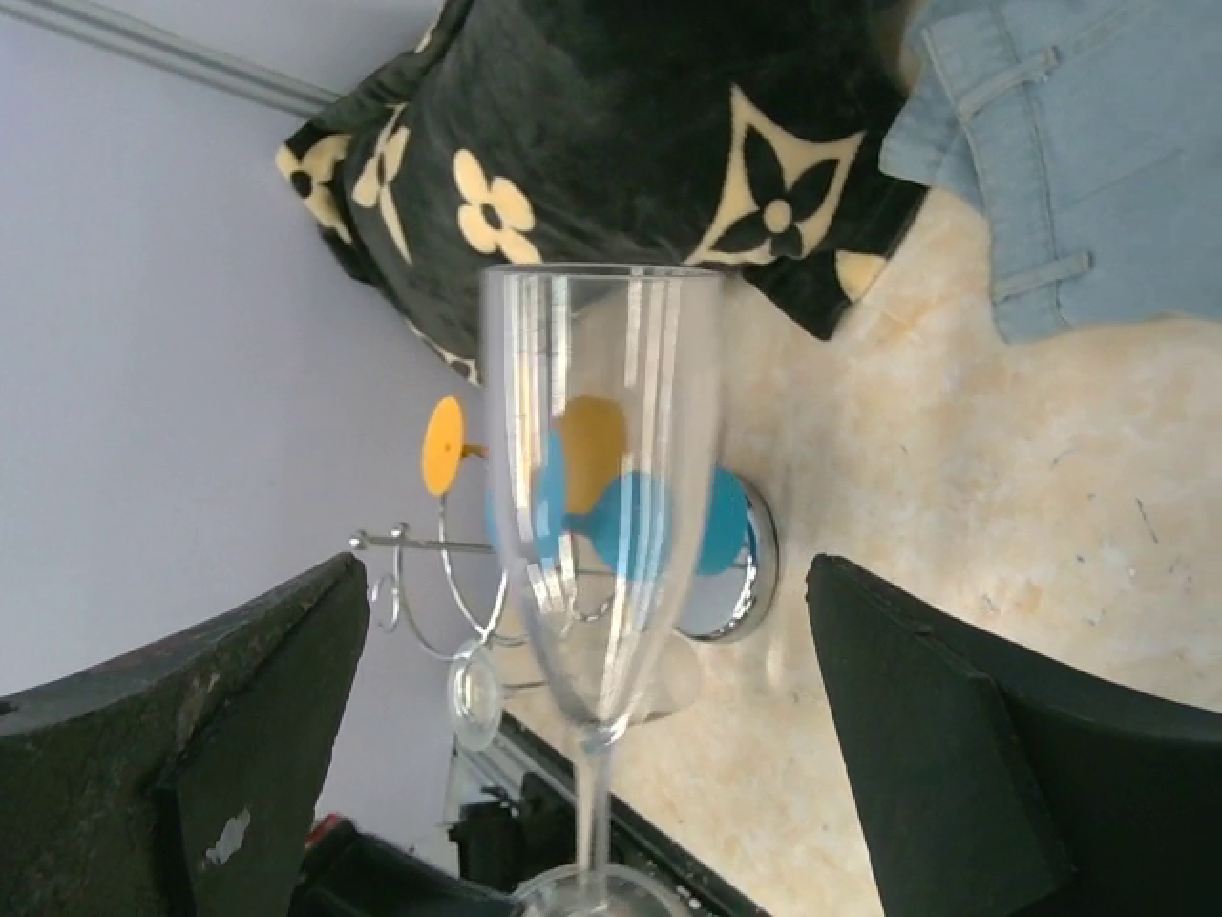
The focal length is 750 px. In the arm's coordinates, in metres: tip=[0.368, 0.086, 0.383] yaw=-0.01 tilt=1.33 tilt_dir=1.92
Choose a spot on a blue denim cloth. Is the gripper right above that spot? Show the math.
Blue denim cloth: at (1066, 115)
Spot straight below the gripper: right of the image
Gap right in the image ≈ -0.012 m
Gap up in the image ≈ 0.283 m
Image right, in the arm's axes = (cos(yaw), sin(yaw)) = (cos(-0.01), sin(-0.01)) = (1.000, -0.010)
Image up, in the arm's axes = (-sin(yaw), cos(yaw)) = (0.010, 1.000)
Move = gap right * image right + gap up * image up = -0.012 * (1.000, -0.010) + 0.283 * (0.010, 1.000) = (-0.009, 0.283) m
Target = tip + move = (0.368, 0.086) + (-0.009, 0.283) = (0.359, 0.369) m
Length of the move = sqrt((-0.009)^2 + 0.283^2) = 0.283 m
Lined up (within 0.02 m)? 0.283 >= 0.02, so no
